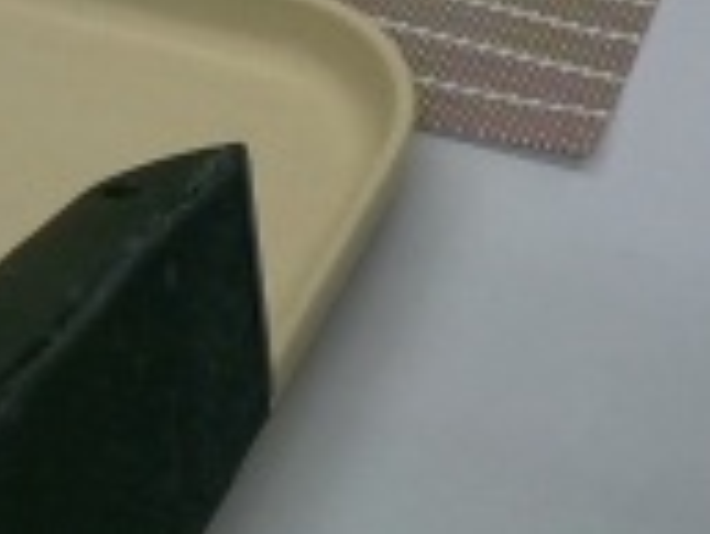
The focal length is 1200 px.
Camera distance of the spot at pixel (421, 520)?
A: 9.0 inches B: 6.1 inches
B

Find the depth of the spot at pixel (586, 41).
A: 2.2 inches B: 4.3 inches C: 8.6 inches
C

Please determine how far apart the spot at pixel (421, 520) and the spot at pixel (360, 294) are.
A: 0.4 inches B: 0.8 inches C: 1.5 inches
C

